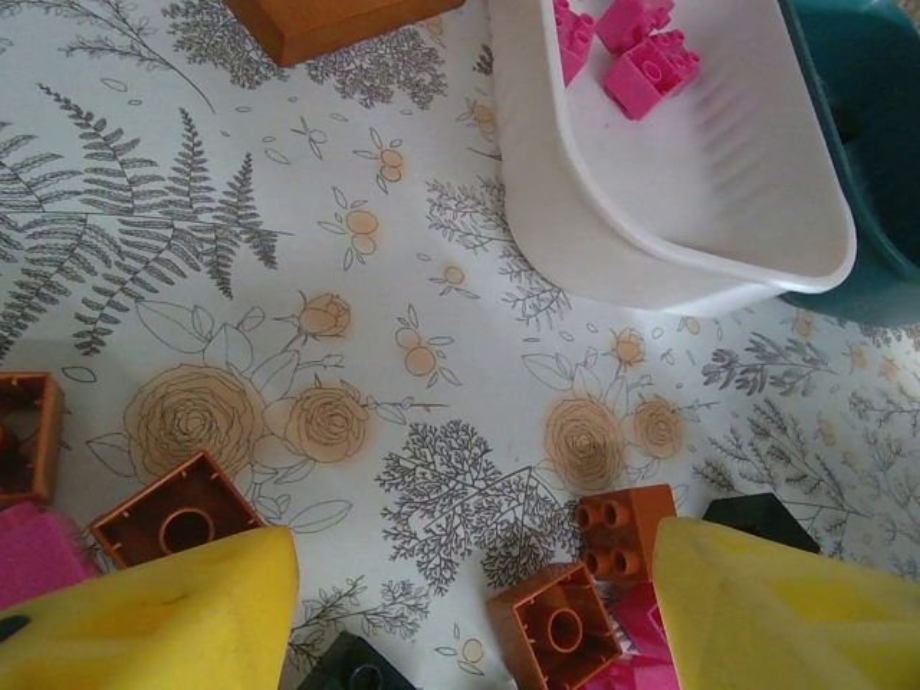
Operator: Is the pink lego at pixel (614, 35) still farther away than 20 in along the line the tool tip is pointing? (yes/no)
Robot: No
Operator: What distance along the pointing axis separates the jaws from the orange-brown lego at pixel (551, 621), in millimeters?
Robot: Approximately 52 mm
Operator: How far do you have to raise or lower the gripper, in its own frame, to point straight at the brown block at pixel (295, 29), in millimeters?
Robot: Up: 89 mm
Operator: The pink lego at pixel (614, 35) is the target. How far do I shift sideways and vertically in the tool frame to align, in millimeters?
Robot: Right: 85 mm / up: 94 mm
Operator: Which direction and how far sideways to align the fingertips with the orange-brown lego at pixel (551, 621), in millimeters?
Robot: Right: 26 mm
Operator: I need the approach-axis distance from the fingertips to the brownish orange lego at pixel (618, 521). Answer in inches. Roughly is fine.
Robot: Approximately 3 in
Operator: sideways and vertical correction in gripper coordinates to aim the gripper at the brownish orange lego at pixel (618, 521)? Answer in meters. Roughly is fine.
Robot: Right: 0.05 m / down: 0.07 m
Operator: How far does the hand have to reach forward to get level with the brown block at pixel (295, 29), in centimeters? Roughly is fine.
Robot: Approximately 19 cm
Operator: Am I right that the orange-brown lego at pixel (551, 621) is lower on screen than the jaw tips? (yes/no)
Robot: Yes
